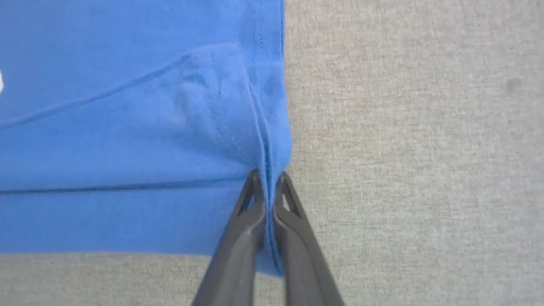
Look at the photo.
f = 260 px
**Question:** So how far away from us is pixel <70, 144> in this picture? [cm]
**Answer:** Roughly 15.1 centimetres.

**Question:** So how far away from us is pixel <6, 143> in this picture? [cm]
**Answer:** Roughly 15.2 centimetres.

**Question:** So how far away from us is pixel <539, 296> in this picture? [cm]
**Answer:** Roughly 14.4 centimetres.

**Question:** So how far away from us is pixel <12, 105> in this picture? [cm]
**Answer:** Roughly 15.6 centimetres.

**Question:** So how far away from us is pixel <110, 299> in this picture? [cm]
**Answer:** Roughly 15.8 centimetres.

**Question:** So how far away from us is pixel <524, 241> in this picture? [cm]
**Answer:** Roughly 14.6 centimetres.

